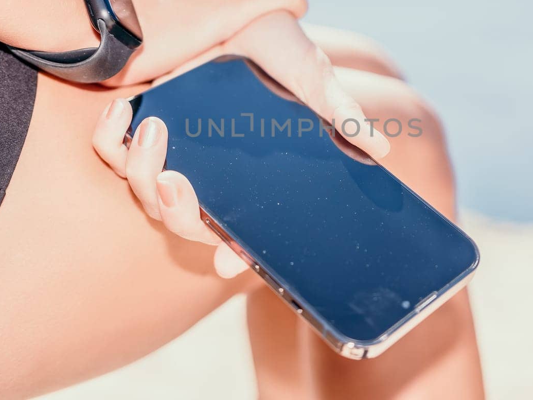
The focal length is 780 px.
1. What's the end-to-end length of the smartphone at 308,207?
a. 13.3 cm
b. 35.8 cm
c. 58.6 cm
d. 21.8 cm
a
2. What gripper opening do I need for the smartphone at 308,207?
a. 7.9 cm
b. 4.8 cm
a
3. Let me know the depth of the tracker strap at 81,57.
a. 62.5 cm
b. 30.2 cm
b
